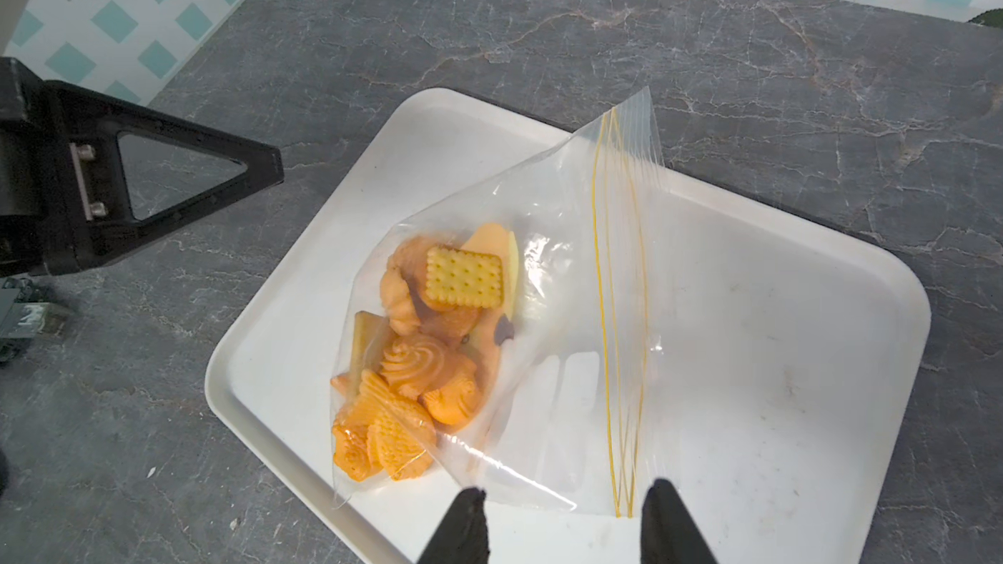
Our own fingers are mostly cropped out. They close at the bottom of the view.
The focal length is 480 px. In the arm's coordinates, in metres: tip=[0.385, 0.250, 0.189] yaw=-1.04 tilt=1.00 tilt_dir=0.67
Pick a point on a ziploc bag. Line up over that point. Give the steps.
Ziploc bag: pixel (500, 344)
Going straight down, the gripper lands at: (629, 539)
Offset right in the image ≈ -0.074 m
Offset up in the image ≈ 0.100 m
Image right, in the arm's axes = (cos(yaw), sin(yaw)) = (cos(-1.04), sin(-1.04)) = (0.506, -0.862)
Image up, in the arm's axes = (-sin(yaw), cos(yaw)) = (0.862, 0.506)
Move = offset right × image right + offset up × image up = -0.074 × (0.506, -0.862) + 0.100 × (0.862, 0.506) = (0.049, 0.114) m
Target = tip + move = (0.385, 0.250) + (0.049, 0.114) = (0.434, 0.364) m
Distance to move = √(0.049² + 0.114²) = 0.124 m
Lined up to begin with (within 0.02 m)? 0.124 ≥ 0.02, so no
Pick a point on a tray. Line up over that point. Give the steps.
Tray: pixel (795, 339)
Going straight down, the gripper lands at: (629, 539)
Offset right in the image ≈ 0.099 m
Offset up in the image ≈ 0.092 m
Image right, in the arm's axes = (cos(yaw), sin(yaw)) = (cos(-1.04), sin(-1.04)) = (0.506, -0.862)
Image up, in the arm's axes = (-sin(yaw), cos(yaw)) = (0.862, 0.506)
Move = offset right × image right + offset up × image up = 0.099 × (0.506, -0.862) + 0.092 × (0.862, 0.506) = (0.129, -0.039) m
Target = tip + move = (0.385, 0.250) + (0.129, -0.039) = (0.514, 0.211) m
Distance to move = √(0.129² + (-0.039)²) = 0.135 m
Lined up to begin with (within 0.02 m)? 0.135 ≥ 0.02, so no
